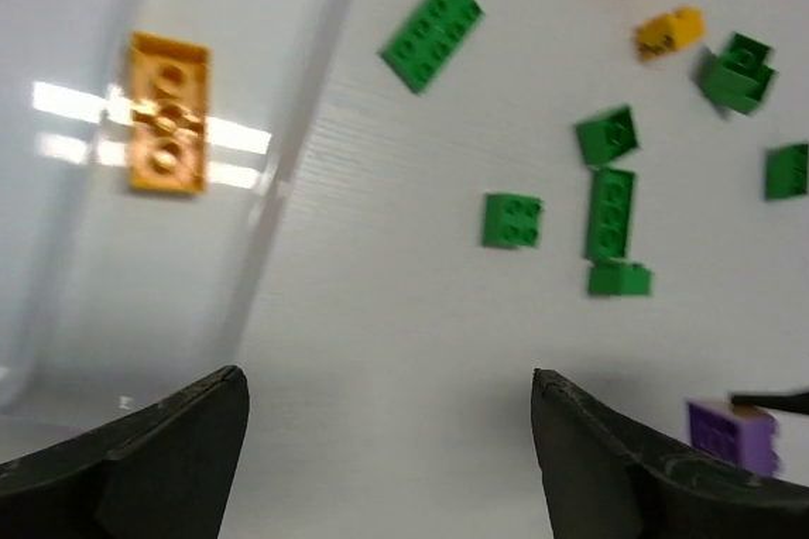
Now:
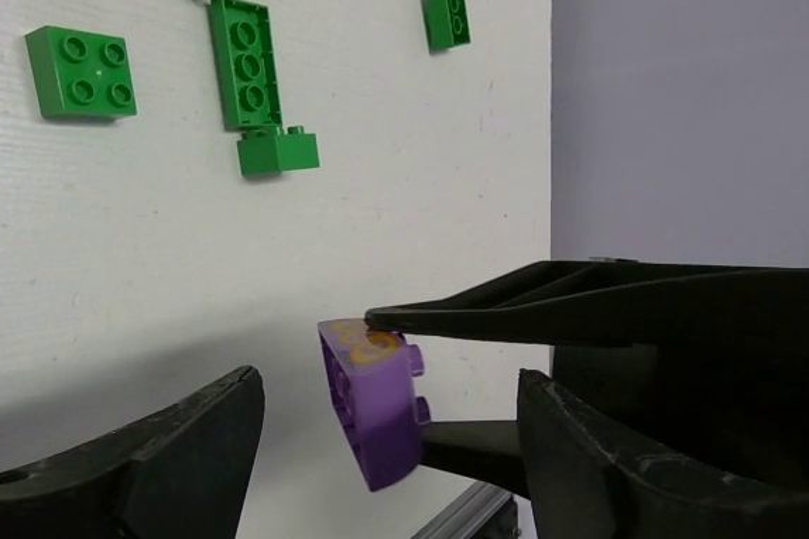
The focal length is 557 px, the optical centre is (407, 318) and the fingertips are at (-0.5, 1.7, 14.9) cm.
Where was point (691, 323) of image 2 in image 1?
out of view
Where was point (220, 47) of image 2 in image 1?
[596, 200]
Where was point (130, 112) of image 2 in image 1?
[531, 245]
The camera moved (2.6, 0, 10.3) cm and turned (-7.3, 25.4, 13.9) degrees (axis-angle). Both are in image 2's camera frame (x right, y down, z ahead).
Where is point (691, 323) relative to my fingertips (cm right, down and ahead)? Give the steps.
Match in image 1: out of view, so can't triangulate
Estimated depth ≈ 13.6 cm
Right of the camera = (x - centre x) · depth / focal length = (691 - 407) · 13.6 / 557 = 6.9 cm
Down from the camera = (y - centre y) · depth / focal length = (323 - 318) · 13.6 / 557 = 0.1 cm
From the fingertips = (right, down, depth) - fingertips = (6.9, 0.1, 13.6) - (-0.5, 1.7, 14.9) = (7.4, -1.6, -1.3) cm
Would closing now pinch that exact spot? no
